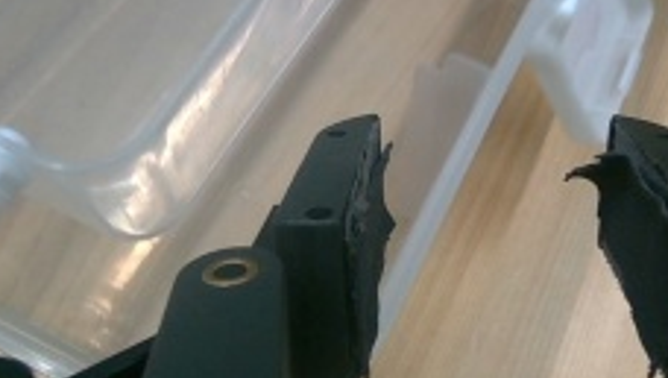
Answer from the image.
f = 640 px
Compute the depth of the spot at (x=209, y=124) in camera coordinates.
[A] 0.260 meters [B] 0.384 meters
A
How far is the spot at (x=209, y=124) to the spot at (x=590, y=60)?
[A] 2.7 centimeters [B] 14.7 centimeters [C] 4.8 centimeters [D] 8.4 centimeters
B
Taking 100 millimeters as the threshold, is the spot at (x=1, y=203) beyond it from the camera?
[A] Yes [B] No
A
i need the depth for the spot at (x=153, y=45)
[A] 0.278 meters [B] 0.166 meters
A
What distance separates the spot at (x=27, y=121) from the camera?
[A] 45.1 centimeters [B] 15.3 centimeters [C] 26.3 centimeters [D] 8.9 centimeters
C
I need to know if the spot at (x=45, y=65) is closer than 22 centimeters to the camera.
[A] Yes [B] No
B
